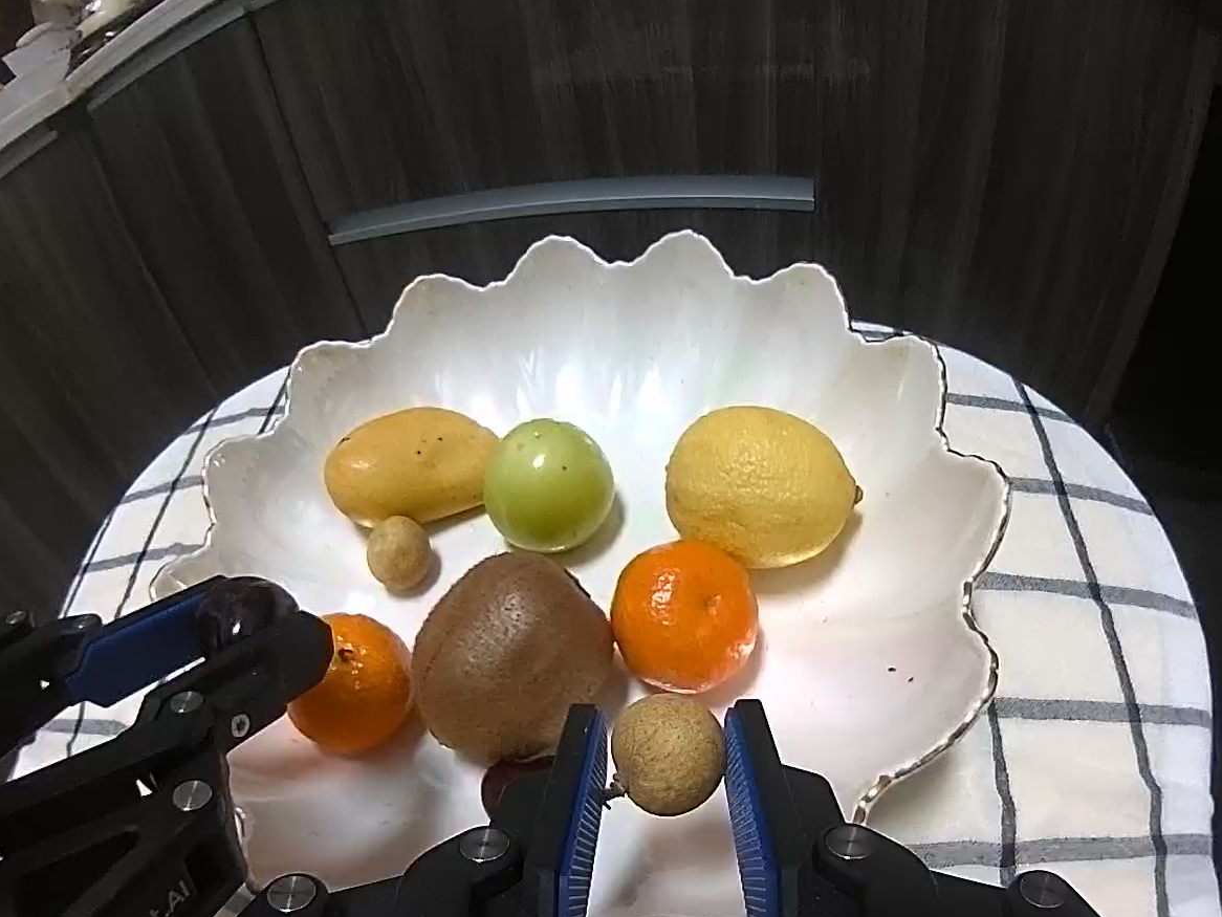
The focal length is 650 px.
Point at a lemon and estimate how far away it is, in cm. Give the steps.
Pixel: (756, 486)
Edge pixels: (673, 447), (845, 527)
Size in pixels = sqrt((845 - 673)**2 + (527 - 447)**2) = 190 px
True size ~ 6.2 cm
Depth = focal length * true size / size in pixels = 650 * 6.2 / 190 = 21.2 cm
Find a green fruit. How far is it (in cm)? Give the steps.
Pixel: (549, 483)
Edge pixels: (485, 473), (615, 500)
Size in pixels = sqrt((615 - 485)**2 + (500 - 473)**2) = 133 px
True size ~ 4.9 cm
Depth = focal length * true size / size in pixels = 650 * 4.9 / 133 = 23.9 cm
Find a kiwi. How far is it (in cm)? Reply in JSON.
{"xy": [508, 657], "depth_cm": 17.2}
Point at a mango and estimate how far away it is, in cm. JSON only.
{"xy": [408, 464], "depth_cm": 24.0}
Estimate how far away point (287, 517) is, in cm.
24.2
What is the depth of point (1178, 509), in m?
0.526
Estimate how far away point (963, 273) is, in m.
0.619
